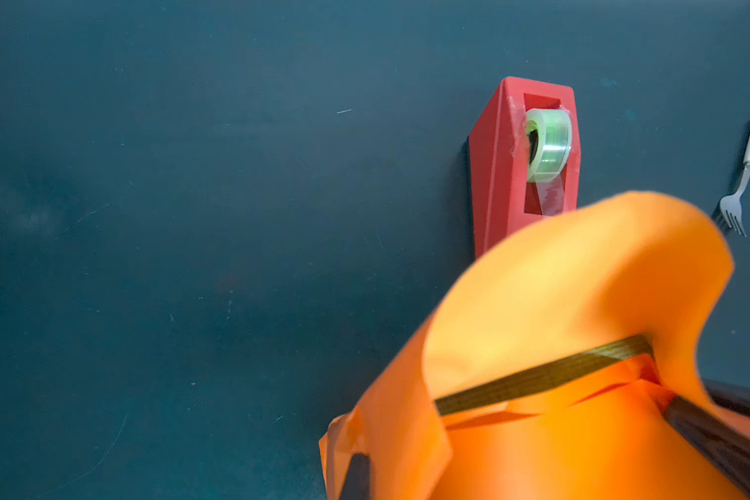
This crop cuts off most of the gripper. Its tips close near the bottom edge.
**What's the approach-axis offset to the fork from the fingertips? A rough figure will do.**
25 centimeters

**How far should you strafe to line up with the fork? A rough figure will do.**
right 36 centimeters

